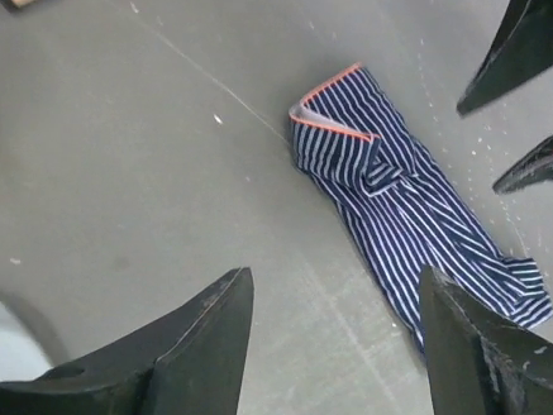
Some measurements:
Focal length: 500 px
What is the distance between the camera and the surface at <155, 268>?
14 inches
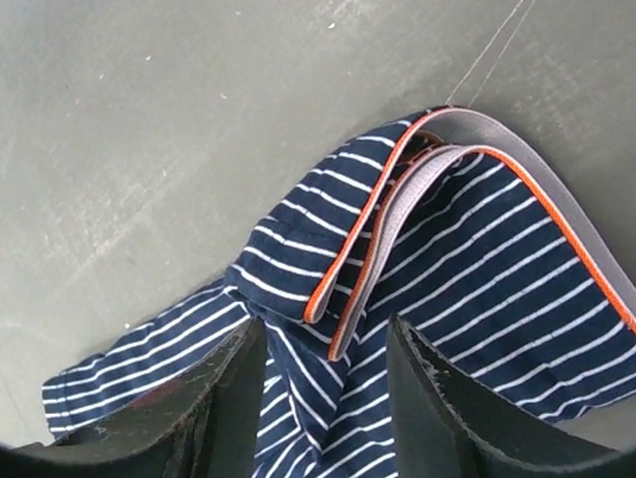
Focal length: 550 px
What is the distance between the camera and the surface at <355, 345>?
7 inches
